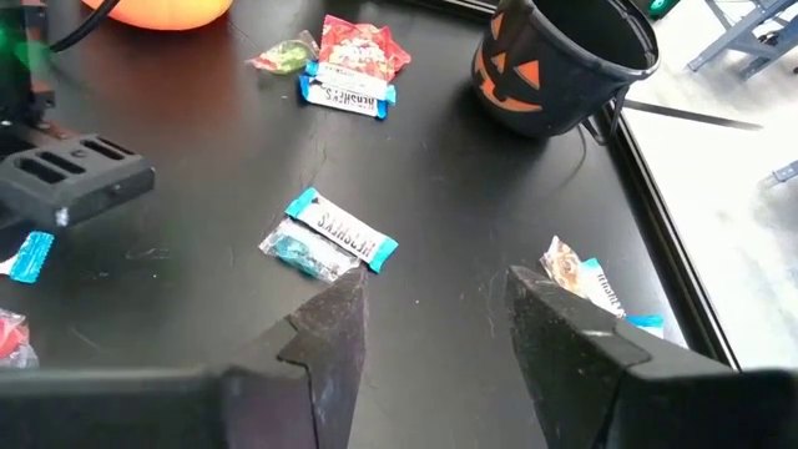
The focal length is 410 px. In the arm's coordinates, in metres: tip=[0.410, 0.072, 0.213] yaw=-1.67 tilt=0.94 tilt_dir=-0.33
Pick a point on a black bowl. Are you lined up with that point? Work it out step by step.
Black bowl: pixel (561, 56)
Going straight down, the gripper lands at: (321, 398)
Gap right in the image ≈ 0.176 m
Gap up in the image ≈ 0.282 m
Image right, in the arm's axes = (cos(yaw), sin(yaw)) = (cos(-1.67), sin(-1.67)) = (-0.099, -0.995)
Image up, in the arm's axes = (-sin(yaw), cos(yaw)) = (0.995, -0.099)
Move = gap right × image right + gap up × image up = 0.176 × (-0.099, -0.995) + 0.282 × (0.995, -0.099) = (0.263, -0.203) m
Goal = tip + move = (0.410, 0.072) + (0.263, -0.203) = (0.673, -0.131) m
Distance to move = √(0.263² + (-0.203)²) = 0.332 m
Lined up (within 0.02 m)? 0.332 ≥ 0.02, so no
